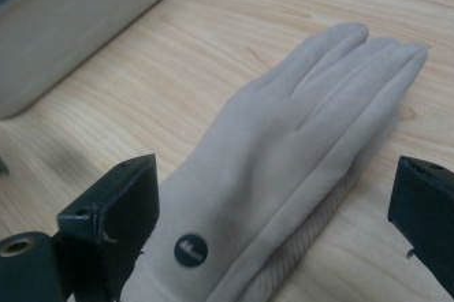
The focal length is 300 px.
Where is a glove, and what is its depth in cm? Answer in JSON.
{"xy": [275, 161], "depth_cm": 15.3}
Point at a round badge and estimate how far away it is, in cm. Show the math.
Location: (190, 250)
Edges: (174, 250), (207, 250)
Size in the image = 207 − 174 = 33 px
Actual size ≈ 1.5 cm
Depth = focal length × actual size / size in the image = 300 × 1.5 / 33 = 13.6 cm
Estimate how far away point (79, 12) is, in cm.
26.1
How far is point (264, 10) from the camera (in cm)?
27.4
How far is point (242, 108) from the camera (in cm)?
16.6
